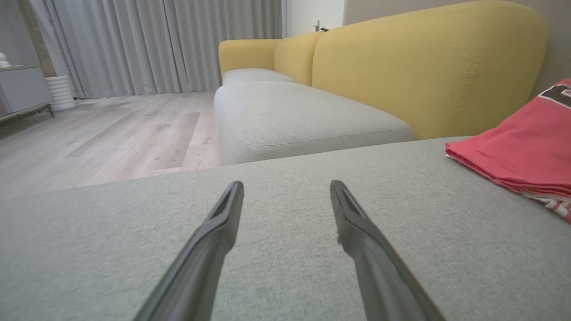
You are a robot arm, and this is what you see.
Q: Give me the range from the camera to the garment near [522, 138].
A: I'd say 28.1 cm.
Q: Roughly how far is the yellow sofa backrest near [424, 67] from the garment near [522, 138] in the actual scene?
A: 47.3 cm
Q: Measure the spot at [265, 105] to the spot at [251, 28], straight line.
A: That's roughly 299.7 cm.
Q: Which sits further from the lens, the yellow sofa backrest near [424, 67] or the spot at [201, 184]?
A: the yellow sofa backrest near [424, 67]
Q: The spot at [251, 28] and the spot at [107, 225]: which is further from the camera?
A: It's the spot at [251, 28].
